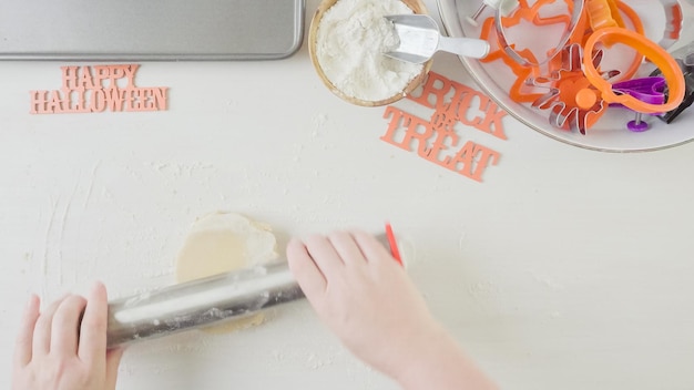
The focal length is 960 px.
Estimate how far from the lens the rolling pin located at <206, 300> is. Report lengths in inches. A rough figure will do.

That's 34 in.

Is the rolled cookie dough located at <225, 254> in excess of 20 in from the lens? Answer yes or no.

Yes

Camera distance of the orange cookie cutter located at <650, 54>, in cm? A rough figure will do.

Roughly 88 cm from the viewpoint.

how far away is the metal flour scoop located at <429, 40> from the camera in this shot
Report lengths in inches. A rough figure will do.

35 in from the camera.

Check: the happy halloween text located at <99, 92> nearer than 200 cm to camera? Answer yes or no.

Yes

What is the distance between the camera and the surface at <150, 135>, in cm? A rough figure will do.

Close to 93 cm.

